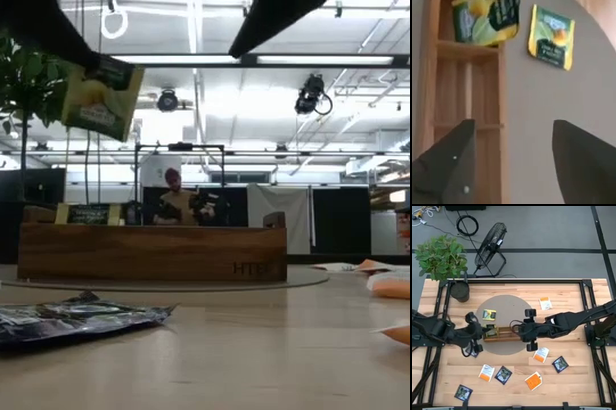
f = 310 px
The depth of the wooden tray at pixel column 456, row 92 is 13 inches.
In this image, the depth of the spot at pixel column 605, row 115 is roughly 17 inches.
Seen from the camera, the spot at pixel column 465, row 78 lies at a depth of 13 inches.
